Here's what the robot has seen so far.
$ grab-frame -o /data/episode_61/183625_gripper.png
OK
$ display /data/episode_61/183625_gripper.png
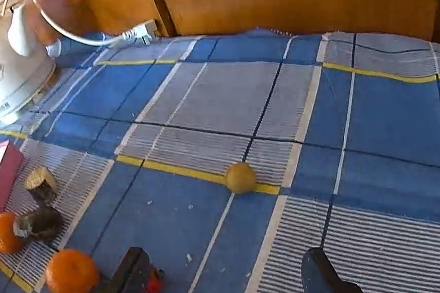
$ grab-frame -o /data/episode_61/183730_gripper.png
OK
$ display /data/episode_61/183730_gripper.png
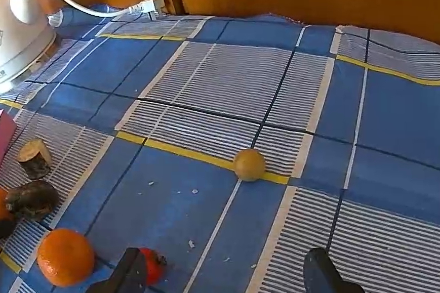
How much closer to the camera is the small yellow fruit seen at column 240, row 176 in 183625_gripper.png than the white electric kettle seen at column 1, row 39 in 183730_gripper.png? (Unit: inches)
4.1 inches
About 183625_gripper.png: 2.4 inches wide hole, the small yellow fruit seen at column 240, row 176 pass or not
Yes
